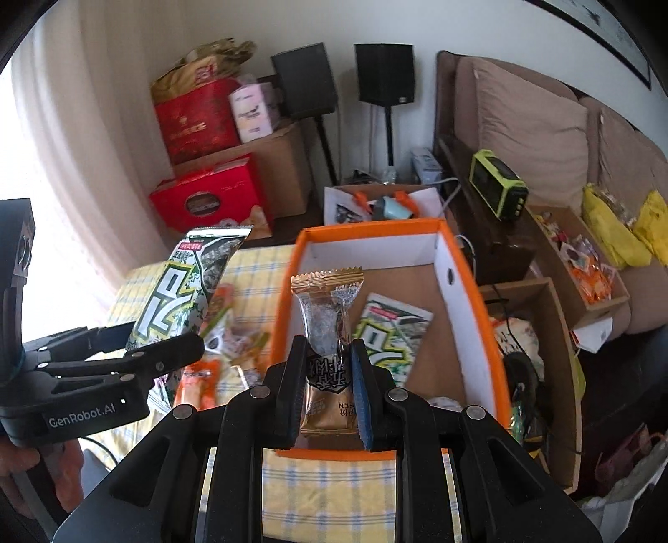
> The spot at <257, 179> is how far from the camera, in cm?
63.9 cm
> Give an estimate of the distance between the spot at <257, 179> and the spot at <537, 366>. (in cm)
77.1 cm
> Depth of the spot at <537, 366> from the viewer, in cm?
32.8 cm
